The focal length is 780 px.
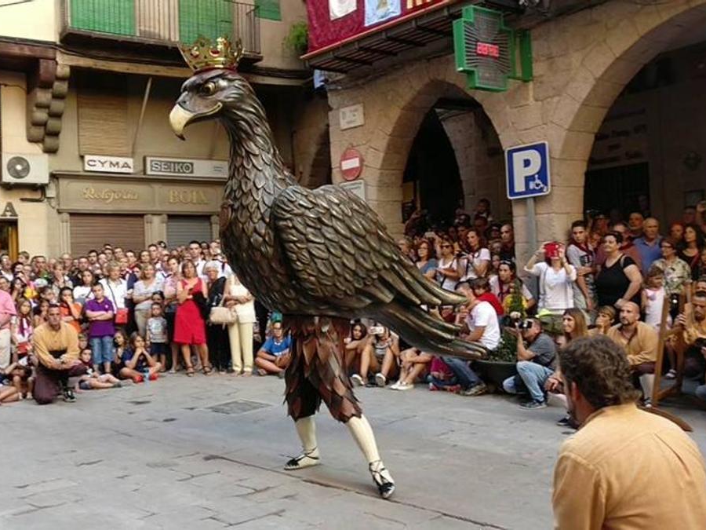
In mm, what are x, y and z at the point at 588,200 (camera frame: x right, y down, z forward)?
(4387, -1200, 14903)

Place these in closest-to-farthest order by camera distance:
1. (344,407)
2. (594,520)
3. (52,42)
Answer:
(594,520) < (344,407) < (52,42)

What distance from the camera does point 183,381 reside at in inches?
440

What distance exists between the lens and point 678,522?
2224mm

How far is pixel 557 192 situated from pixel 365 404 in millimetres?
4420

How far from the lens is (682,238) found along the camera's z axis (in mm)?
9587

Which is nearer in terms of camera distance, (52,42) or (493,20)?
(493,20)

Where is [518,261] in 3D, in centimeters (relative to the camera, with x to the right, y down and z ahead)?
(238, -5, 1150)

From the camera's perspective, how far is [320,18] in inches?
546

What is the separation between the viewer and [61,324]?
388 inches

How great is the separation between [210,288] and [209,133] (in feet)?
25.1

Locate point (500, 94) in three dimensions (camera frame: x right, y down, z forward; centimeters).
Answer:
(218, -253, 1178)

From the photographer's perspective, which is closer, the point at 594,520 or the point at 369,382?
the point at 594,520

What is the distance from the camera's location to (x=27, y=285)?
465 inches

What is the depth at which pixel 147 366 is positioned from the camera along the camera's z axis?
1180cm

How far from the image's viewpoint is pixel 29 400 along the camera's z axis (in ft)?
32.9

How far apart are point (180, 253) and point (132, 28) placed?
5.96m

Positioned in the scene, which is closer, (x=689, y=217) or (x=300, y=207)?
(x=300, y=207)

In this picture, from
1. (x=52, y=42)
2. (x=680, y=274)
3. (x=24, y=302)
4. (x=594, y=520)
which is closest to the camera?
(x=594, y=520)

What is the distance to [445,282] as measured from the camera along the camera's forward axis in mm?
10854

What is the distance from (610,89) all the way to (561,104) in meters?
0.66

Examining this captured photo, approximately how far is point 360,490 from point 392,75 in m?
9.59

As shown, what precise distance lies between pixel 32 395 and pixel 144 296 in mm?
2498
